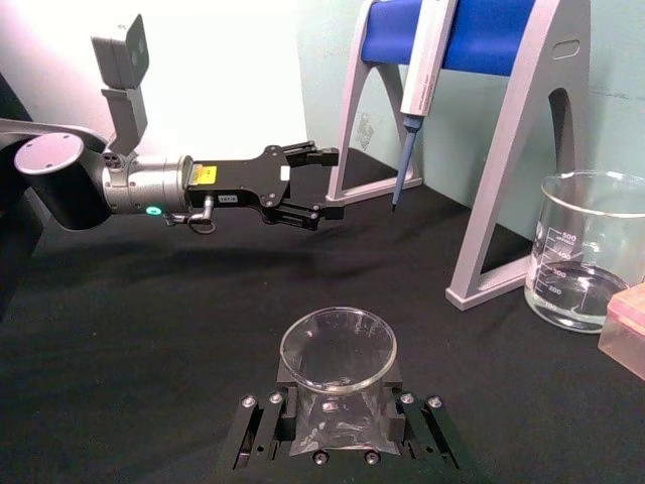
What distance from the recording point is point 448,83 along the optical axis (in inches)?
21.43

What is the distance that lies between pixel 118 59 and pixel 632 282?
423 millimetres

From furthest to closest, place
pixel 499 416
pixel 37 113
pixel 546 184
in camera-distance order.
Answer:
pixel 37 113, pixel 546 184, pixel 499 416

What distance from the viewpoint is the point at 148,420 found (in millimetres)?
304

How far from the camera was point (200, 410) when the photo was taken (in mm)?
309

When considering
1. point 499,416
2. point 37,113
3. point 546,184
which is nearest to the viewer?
point 499,416

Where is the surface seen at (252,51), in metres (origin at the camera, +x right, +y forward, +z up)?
(-0.167, 0.977, 0.471)

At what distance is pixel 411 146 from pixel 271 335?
0.24 m

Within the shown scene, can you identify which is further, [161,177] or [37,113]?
[37,113]

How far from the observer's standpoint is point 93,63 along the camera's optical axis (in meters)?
0.89

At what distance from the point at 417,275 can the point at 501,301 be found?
0.09 metres

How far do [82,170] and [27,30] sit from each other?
0.73 meters

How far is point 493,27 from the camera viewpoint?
335 mm

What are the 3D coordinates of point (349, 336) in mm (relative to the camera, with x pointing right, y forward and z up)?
(12, 163, -38)

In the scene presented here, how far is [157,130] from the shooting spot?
1.00 m

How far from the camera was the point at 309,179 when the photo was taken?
720 mm

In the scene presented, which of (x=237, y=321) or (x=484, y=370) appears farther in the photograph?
(x=237, y=321)

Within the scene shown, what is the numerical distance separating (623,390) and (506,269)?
148 millimetres

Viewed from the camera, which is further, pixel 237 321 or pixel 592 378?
pixel 237 321

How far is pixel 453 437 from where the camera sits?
0.12 metres

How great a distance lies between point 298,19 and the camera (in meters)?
0.94

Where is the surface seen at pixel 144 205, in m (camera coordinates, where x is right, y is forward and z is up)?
(-0.167, 0.376, 0.035)

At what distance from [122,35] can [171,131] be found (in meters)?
0.80
